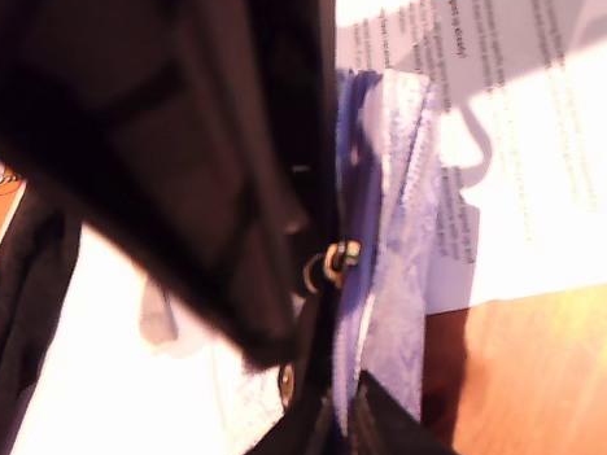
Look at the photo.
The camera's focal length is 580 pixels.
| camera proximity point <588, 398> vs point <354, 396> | point <354, 396> |
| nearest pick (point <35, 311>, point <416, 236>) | point <416, 236> |
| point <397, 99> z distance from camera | 14.6 cm |
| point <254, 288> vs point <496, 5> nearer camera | point <254, 288> |
